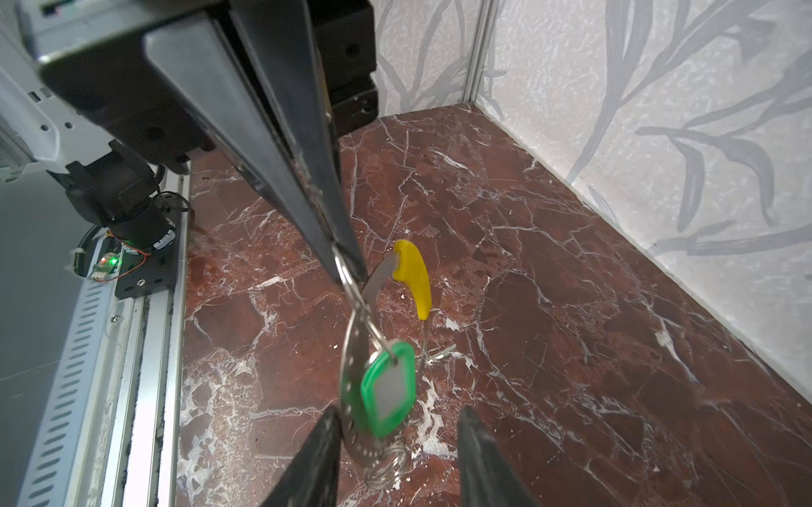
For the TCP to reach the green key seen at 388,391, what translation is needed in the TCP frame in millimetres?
Left: 1 millimetre / up: 6 millimetres / forward: 5 millimetres

